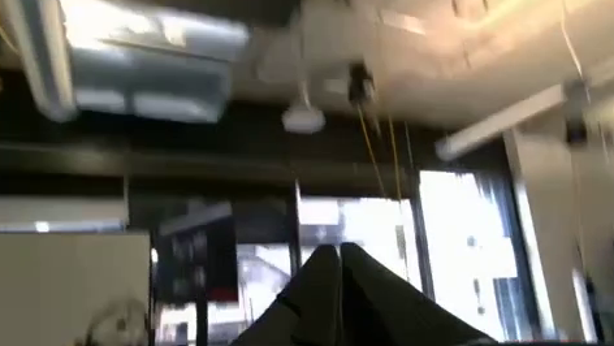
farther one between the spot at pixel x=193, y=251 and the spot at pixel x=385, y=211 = The spot at pixel x=385, y=211
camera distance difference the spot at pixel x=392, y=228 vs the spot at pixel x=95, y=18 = 1.61 m
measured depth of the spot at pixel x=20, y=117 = 2.93 m
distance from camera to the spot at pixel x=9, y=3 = 1.71 m
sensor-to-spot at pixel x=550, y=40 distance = 3.08 m
